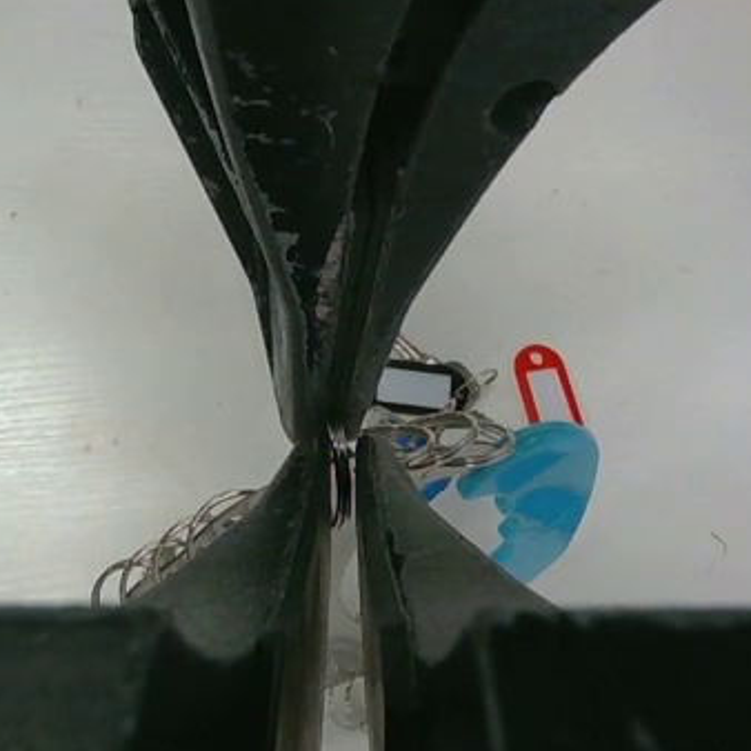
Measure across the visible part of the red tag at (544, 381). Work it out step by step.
Actual span ≈ 3.4 cm
Endpoints: (533, 344), (556, 421)
Span in the image = sqrt((556 - 533)^2 + (421 - 344)^2) = 80 px
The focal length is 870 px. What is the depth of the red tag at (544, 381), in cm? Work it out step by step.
Depth = focal length * actual span / span in the image = 870 * 3.4 / 80 = 37.0 cm
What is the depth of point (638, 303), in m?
0.384
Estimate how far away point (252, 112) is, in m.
0.087
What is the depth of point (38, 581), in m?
0.298
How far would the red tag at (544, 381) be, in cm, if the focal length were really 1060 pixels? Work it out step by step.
Depth = focal length * actual span / span in the image = 1060 * 3.4 / 80 = 45.0 cm
